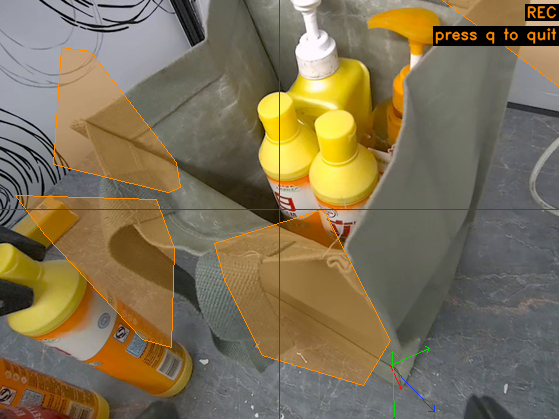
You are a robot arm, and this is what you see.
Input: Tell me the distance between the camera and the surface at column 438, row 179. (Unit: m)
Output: about 0.229 metres
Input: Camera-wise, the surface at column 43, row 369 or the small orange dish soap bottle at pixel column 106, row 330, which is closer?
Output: the small orange dish soap bottle at pixel column 106, row 330
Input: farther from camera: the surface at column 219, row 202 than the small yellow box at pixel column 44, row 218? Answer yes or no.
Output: no
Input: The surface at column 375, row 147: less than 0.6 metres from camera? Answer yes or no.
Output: yes
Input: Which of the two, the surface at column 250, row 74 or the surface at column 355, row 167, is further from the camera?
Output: the surface at column 250, row 74
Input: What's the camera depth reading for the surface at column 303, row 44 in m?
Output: about 0.293 metres
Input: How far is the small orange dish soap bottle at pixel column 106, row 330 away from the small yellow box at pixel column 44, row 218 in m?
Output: about 0.369 metres
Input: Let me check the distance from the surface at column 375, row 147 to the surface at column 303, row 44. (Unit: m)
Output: about 0.100 metres
